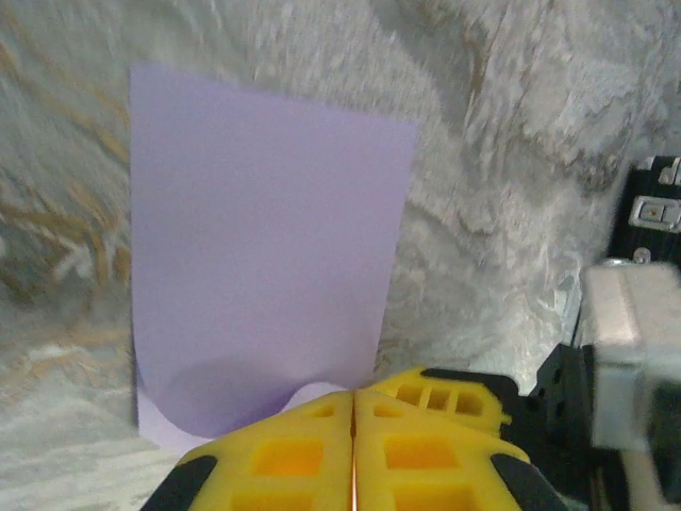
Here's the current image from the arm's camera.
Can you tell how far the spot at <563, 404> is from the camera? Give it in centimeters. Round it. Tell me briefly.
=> From the viewpoint of this photo, the spot at <563, 404> is 15 centimetres away.
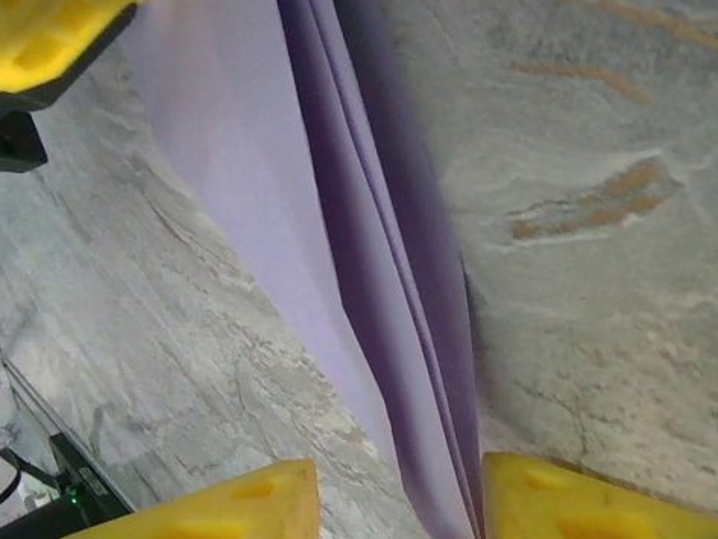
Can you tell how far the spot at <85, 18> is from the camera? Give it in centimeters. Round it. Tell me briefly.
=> From the viewpoint of this photo, the spot at <85, 18> is 13 centimetres away.
